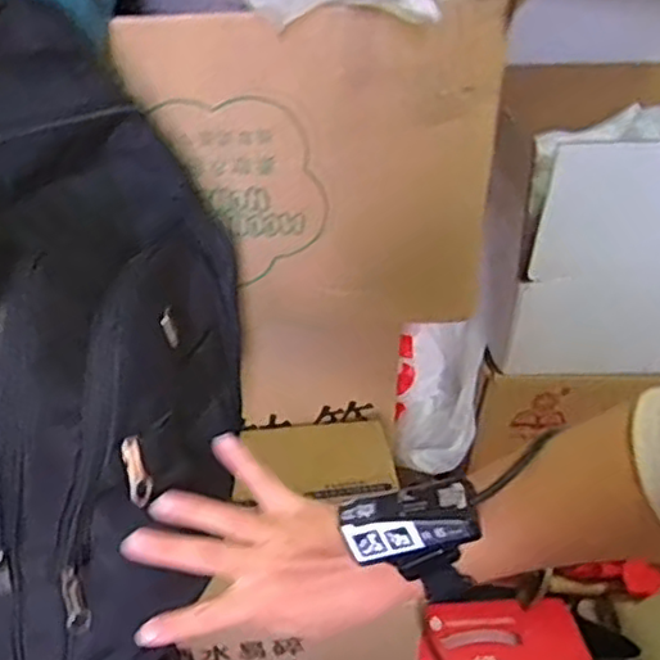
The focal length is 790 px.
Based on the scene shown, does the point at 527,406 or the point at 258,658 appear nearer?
the point at 258,658

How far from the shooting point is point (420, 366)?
3.259ft

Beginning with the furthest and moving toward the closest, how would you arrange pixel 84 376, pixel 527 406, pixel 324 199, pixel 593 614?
pixel 593 614 > pixel 527 406 > pixel 324 199 > pixel 84 376

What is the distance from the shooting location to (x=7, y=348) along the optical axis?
39.1 cm

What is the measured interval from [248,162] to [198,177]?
0.04 meters

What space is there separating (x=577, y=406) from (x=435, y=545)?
1.944 feet

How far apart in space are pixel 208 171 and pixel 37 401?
319 mm

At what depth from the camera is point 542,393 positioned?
949mm

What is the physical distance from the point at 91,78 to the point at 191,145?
0.13 m

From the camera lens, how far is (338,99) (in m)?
0.64

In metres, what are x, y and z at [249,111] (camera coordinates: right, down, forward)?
(-0.067, -0.170, 0.643)

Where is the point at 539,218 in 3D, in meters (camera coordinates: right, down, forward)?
(0.205, -0.107, 0.846)

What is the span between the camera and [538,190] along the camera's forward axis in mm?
847

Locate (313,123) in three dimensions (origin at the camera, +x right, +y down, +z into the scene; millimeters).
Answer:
(-16, -160, 650)

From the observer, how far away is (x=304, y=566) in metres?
0.47

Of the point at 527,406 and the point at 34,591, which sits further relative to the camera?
the point at 527,406

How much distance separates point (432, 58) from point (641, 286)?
0.41 meters

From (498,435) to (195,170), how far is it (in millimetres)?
517

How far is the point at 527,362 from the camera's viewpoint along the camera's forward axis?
925 mm

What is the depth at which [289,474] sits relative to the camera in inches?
33.66

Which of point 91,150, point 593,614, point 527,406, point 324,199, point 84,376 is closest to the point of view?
point 84,376

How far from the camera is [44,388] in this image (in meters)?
0.40
